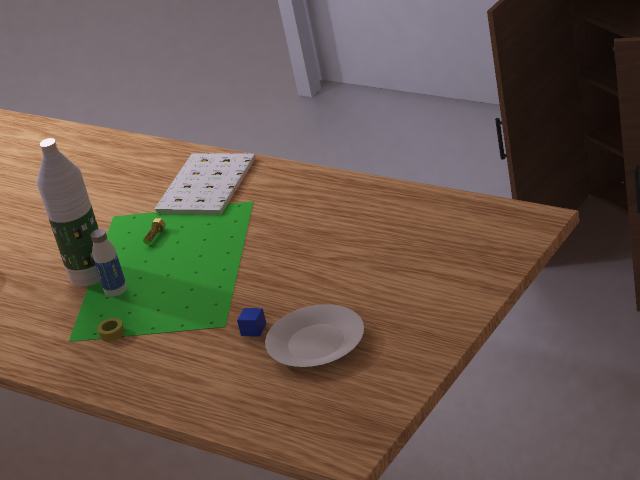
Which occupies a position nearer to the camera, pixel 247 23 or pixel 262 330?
pixel 262 330

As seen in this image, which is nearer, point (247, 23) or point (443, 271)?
point (443, 271)

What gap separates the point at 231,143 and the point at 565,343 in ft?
4.96

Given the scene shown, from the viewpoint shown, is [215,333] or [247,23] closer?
[215,333]

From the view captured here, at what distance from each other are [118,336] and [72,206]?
0.28 m

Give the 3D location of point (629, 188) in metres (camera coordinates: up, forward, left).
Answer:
(0.118, 3.508, -0.710)

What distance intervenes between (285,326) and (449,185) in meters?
1.62

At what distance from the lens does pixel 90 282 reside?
10.029 feet

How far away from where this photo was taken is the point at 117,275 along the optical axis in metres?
2.99

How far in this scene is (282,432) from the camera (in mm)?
2579

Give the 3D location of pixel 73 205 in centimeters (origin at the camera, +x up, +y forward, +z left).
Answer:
(6.7, 296.2, 47.8)

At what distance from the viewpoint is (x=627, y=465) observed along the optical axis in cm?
327.7

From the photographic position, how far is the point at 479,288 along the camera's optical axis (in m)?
2.81

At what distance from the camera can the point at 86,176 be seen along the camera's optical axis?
11.274ft

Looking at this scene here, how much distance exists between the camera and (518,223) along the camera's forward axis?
116.83 inches

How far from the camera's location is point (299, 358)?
2732 mm

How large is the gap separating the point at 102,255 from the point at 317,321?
1.504 feet
